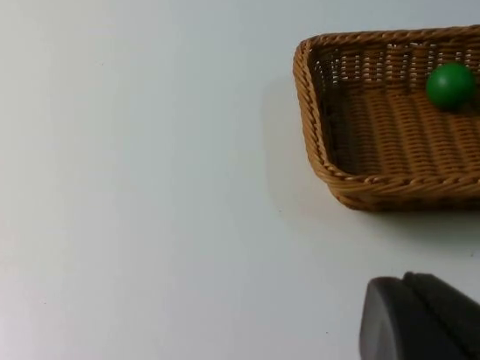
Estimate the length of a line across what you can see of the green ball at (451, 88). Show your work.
Physical span ≈ 4.2 cm
Edges: (440, 67), (460, 104)
Span in the image = √((460 − 440)² + (104 − 67)²) = 42 px
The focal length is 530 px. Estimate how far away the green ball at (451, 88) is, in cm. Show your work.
Distance = focal length × physical span ÷ span in the image = 530 × 4.2 ÷ 42 = 53.0 cm
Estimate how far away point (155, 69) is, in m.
0.633
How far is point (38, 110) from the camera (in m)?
0.601
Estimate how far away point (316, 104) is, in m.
0.493
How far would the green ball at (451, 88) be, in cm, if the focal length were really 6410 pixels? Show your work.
Distance = focal length × physical span ÷ span in the image = 6410 × 4.2 ÷ 42 = 641.0 cm
